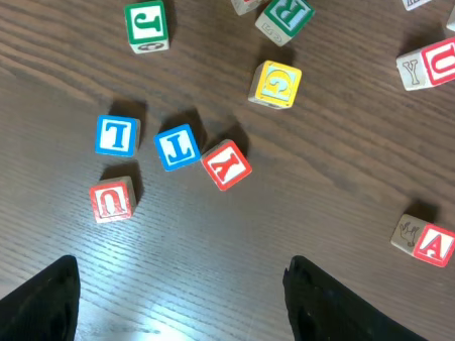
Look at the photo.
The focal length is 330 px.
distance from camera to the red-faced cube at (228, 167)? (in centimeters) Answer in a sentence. The distance between the lens and the red-faced cube at (228, 167) is 25.8 centimeters.
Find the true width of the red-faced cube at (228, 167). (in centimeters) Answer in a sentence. In reality, the red-faced cube at (228, 167) is 3.1 centimeters wide.
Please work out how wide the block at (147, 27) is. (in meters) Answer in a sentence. To grasp the block at (147, 27), the gripper must open about 0.031 meters.
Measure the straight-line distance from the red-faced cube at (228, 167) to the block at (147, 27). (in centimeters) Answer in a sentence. Going straight from the red-faced cube at (228, 167) to the block at (147, 27) covers 12.4 centimeters.
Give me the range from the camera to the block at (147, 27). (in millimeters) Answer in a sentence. The depth of the block at (147, 27) is 248 millimeters.
